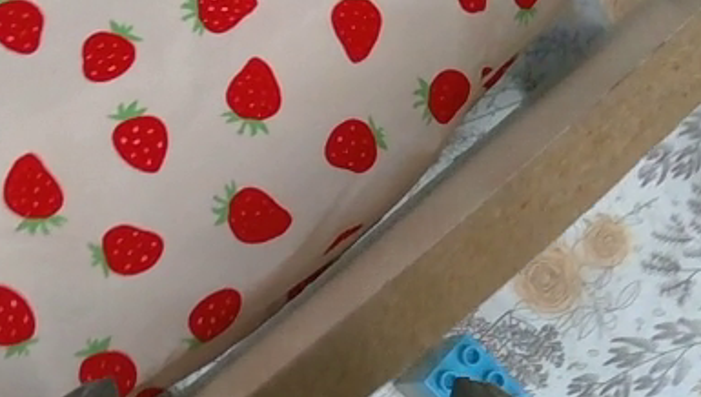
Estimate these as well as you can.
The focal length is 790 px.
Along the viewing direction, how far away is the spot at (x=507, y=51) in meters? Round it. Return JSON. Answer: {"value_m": 0.27}
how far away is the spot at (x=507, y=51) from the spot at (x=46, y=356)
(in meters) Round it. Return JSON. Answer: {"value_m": 0.18}
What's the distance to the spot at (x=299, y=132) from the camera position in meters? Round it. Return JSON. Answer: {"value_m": 0.23}
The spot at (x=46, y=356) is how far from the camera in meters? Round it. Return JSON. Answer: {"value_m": 0.20}
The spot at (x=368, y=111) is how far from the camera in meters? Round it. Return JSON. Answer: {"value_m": 0.24}
